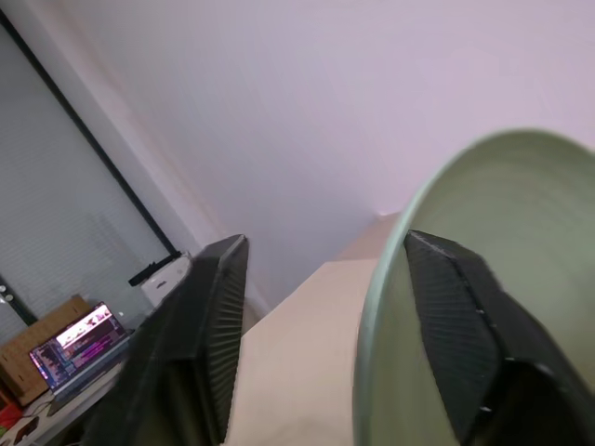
Out of the point at 559,237 and the point at 238,341, the one further from the camera is the point at 559,237.
Out of the point at 211,395 and the point at 407,258, the one further from the camera is the point at 407,258.
Out of the point at 505,225 and the point at 227,255, the one further from the camera is the point at 505,225.
In camera coordinates, the point at 59,374 has a depth of 120.3 centimeters.
Measured point to point, the point at 211,395 and the point at 227,255 are 2.8 centimeters apart.
